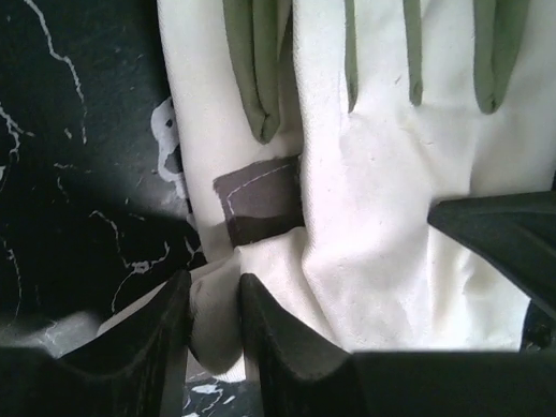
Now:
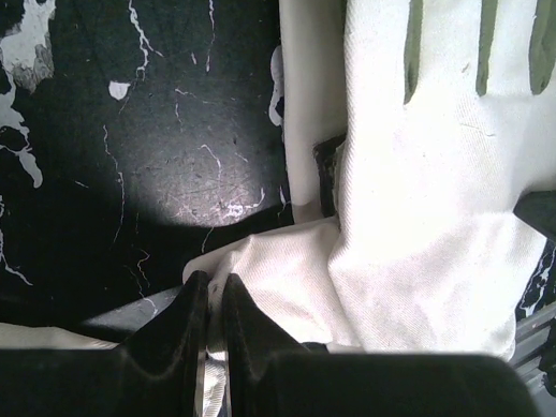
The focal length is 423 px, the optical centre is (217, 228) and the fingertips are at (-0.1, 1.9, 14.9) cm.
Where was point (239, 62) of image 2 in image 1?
[117, 129]
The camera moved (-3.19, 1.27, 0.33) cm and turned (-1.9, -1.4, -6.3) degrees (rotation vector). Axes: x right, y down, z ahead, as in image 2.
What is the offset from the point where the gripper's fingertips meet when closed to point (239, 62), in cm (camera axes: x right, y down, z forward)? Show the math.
Same point in image 1: (117, 129)
Lens distortion: small
With the camera's turn undone = (117, 129) rotated by (1.9, 1.4, 6.3) degrees = (139, 105)
Disparity in x = 139 - 239 = -100 px
Pixels from centre = 139 - 217 = -78 px
Depth = (focal length * move right - pixels from centre * move ahead) / disparity = (423 * (-3.19) - (-78) * 0.33) / (-100) = (-1349.37 - (-25.74)) / (-100) = -1323.63 / (-100) = 13.2 cm
Right of the camera = (x - centre x) * depth / focal length = (239 - 217) * 13.2 / 423 = 0.7 cm
Down from the camera = (y - centre y) * depth / focal length = (62 - 228) * 13.2 / 423 = -5.2 cm
Offset = (right, down, depth) - fingertips = (0.7, -5.2, 13.2) - (-0.1, 1.9, 14.9) = (0.8, -7.1, -1.7) cm
Between the fingers? no
